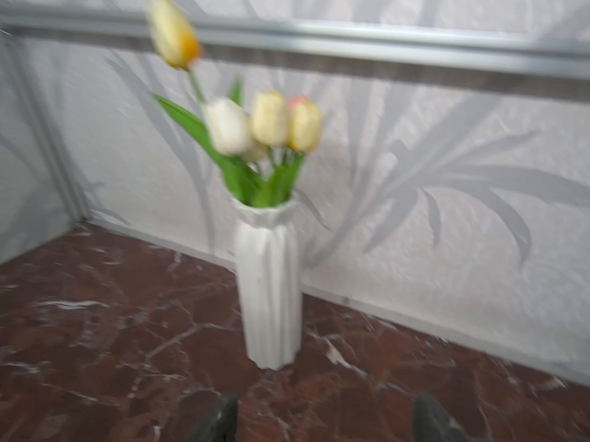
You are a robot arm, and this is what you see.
If a text caption were centered exactly between the flower at (175, 43) and the vase, on which side of the caption would the flower at (175, 43) be: left or right? Format: JSON
=> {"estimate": "left"}
Looking from the camera, where would a wedge on the vase stop it from drifting sideways into the flower at (175, 43), right or left? Format: JSON
=> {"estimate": "left"}
Calling sorted(objects, key=lambda o: o.y) on pixel coordinates with y pointing down, which is last, the vase or the flower at (175, 43)? Format: JSON
=> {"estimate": "the vase"}
Suppose a haze effect is added that grows stronger toward the bottom of the picture; which of the flower at (175, 43) or the vase looks hazier? Format: JSON
=> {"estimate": "the vase"}
